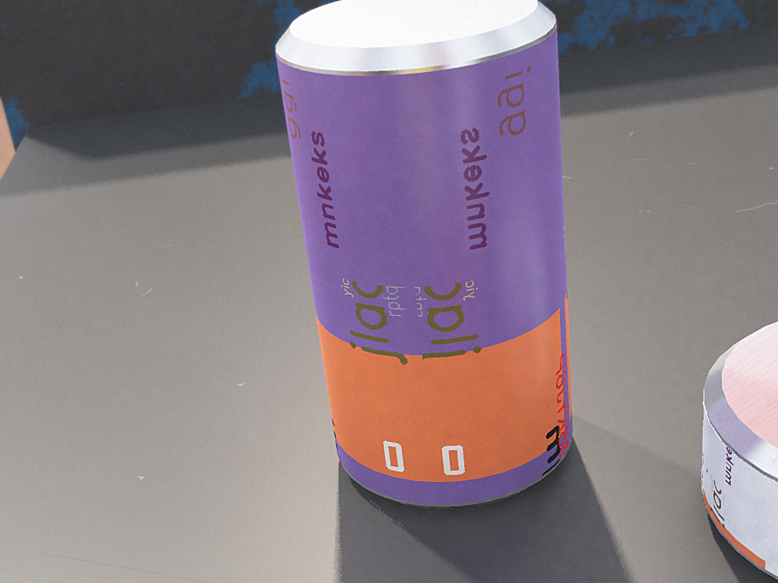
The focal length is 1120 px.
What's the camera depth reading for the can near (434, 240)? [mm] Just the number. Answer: 252
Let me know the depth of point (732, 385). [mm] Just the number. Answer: 265
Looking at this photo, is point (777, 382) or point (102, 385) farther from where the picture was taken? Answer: point (102, 385)
